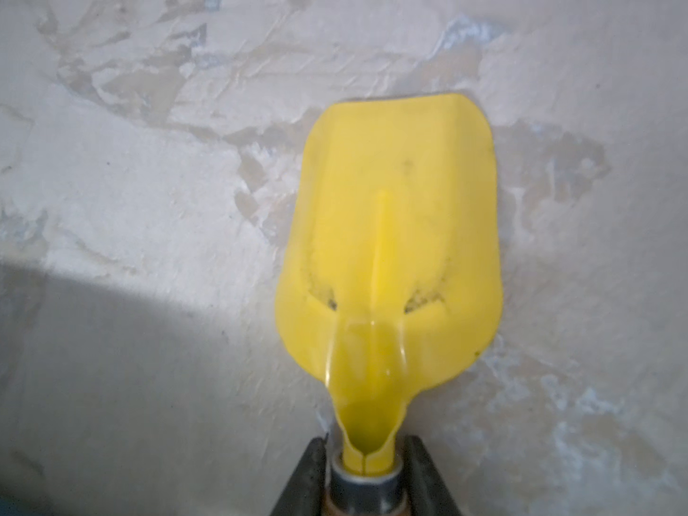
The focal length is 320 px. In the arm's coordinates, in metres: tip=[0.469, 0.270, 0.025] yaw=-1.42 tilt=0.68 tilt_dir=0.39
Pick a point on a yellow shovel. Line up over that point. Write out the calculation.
Yellow shovel: pixel (390, 290)
Where the gripper would land: (367, 462)
Error right in the picture ≈ 0.011 m
Error up in the picture ≈ 0.045 m
Picture right, in the arm's axes = (cos(yaw), sin(yaw)) = (cos(-1.42), sin(-1.42)) = (0.150, -0.989)
Picture up, in the arm's axes = (-sin(yaw), cos(yaw)) = (0.989, 0.150)
Move = error right * picture right + error up * picture up = 0.011 * (0.150, -0.989) + 0.045 * (0.989, 0.150) = (0.046, -0.004) m
Target = tip + move = (0.469, 0.270) + (0.046, -0.004) = (0.515, 0.266) m
Length of the move = sqrt(0.046^2 + (-0.004)^2) = 0.046 m
Lined up already (within 0.02 m)? 0.046 >= 0.02, so no
